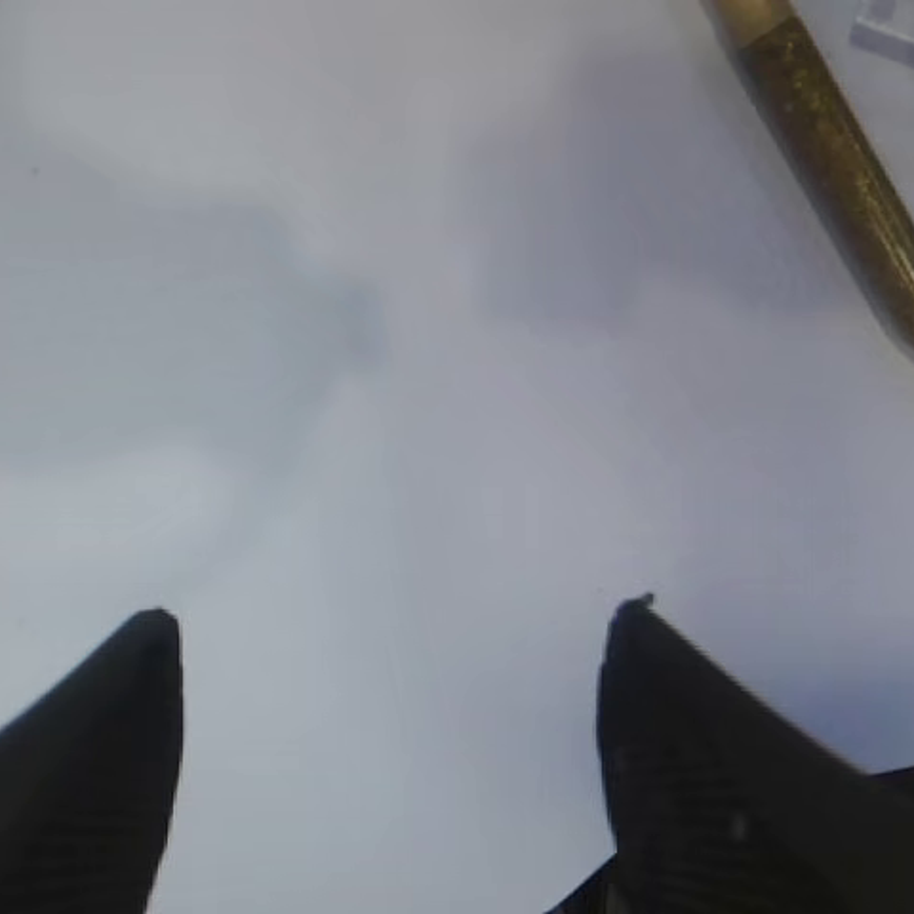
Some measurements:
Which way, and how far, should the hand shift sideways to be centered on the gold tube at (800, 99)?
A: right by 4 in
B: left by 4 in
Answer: A
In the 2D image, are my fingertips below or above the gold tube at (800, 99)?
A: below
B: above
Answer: A
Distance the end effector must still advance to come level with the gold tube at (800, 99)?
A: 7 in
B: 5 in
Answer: B
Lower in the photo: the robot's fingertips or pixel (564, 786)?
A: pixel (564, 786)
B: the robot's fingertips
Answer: A
